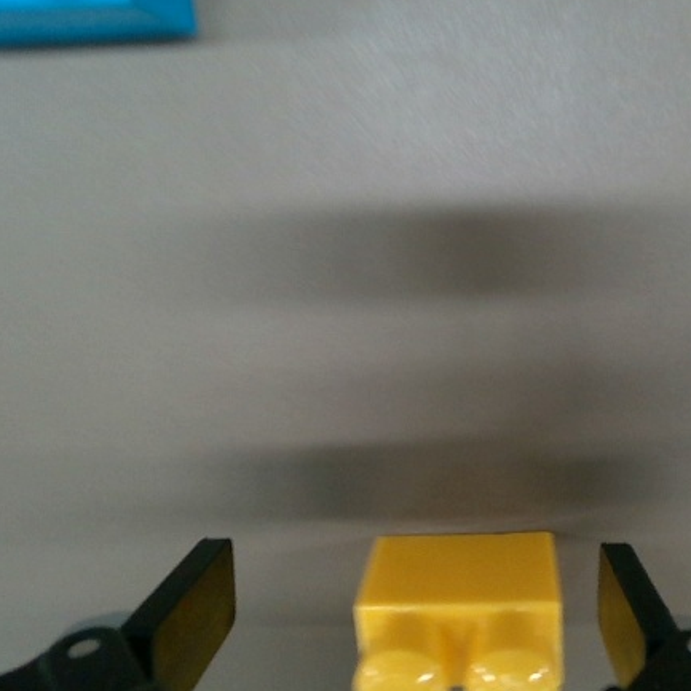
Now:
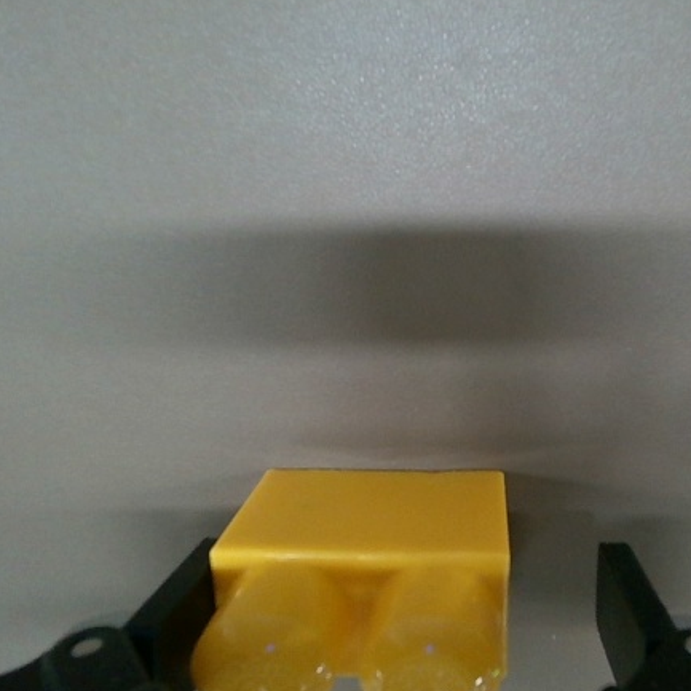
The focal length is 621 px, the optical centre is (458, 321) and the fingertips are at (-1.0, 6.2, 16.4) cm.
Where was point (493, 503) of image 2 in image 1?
[544, 559]
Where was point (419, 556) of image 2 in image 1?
[496, 606]
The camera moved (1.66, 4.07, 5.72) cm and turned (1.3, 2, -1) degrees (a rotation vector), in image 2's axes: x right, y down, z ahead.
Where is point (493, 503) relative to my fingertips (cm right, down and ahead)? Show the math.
Same point in image 1: (544, 559)
Lens distortion: small
Corrected for the turn = (544, 559) rotated by (-1.3, -2, 1) degrees = (518, 576)
Parallax in y = 576 - 503 = 73 px
Pixels from centre = 576 - 321 = 255 px
Depth = (focal length * move down - pixels from centre * move ahead) / parallax = (621 * 4.07 - 255 * 5.72) / 73 = (2527.47 - 1458.6) / 73 = 1068.87 / 73 = 14.6 cm
Right of the camera = (x - centre x) * depth / focal length = (493 - 458) * 14.6 / 621 = 0.8 cm
Down from the camera = (y - centre y) * depth / focal length = (503 - 321) * 14.6 / 621 = 4.3 cm
Offset = (right, down, depth) - fingertips = (0.8, 4.3, 14.6) - (-1.0, 6.2, 16.4) = (1.8, -1.9, -1.8) cm
If I closed now, would that point be between the fingertips? no
